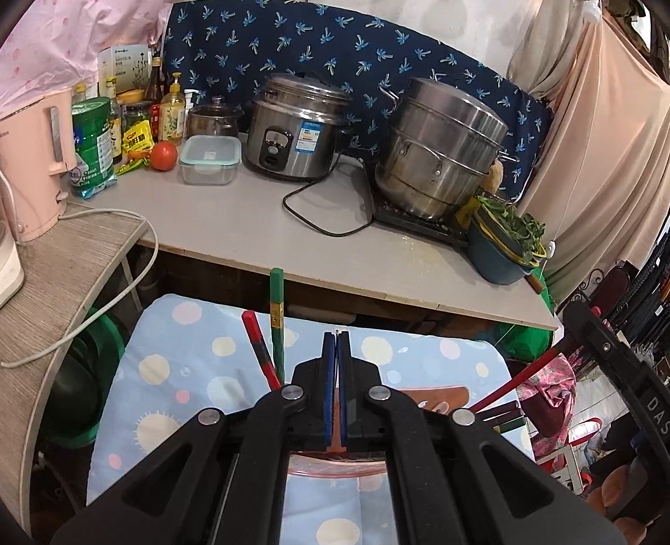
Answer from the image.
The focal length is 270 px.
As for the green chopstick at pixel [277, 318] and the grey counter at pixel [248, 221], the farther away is the grey counter.
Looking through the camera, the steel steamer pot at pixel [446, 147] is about 499mm away.
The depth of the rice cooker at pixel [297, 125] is 546mm.
